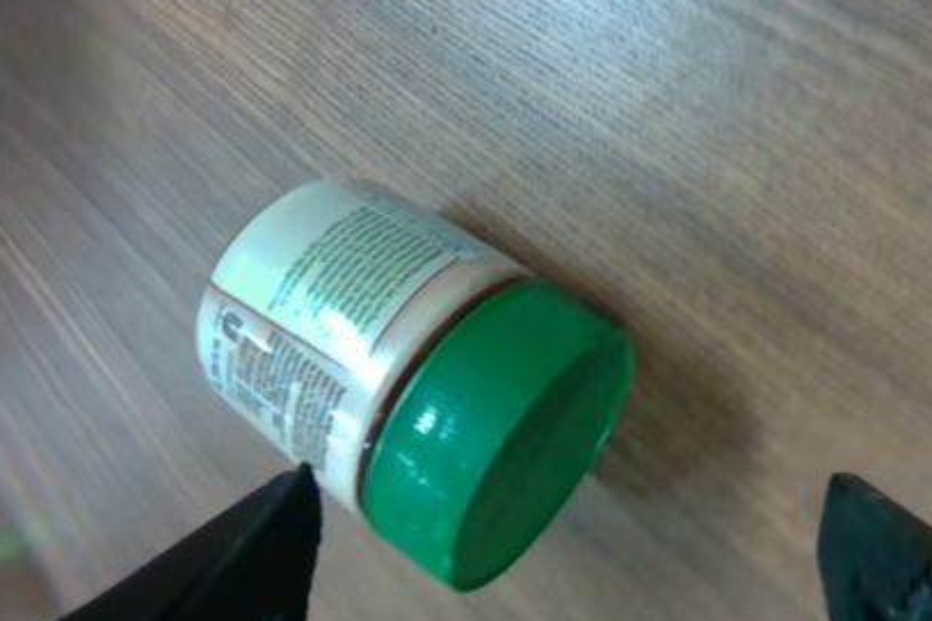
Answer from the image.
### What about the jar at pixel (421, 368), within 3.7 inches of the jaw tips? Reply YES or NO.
YES

